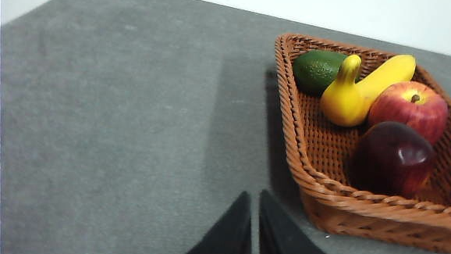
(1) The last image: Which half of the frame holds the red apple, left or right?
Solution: right
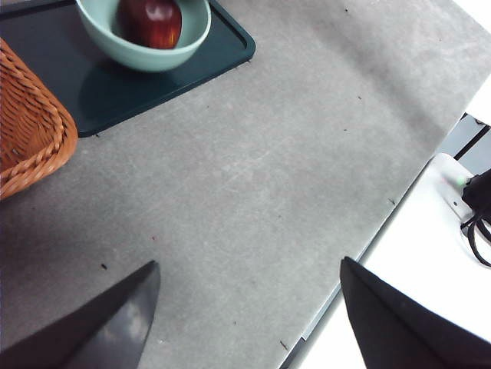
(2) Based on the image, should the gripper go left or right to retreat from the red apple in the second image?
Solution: right
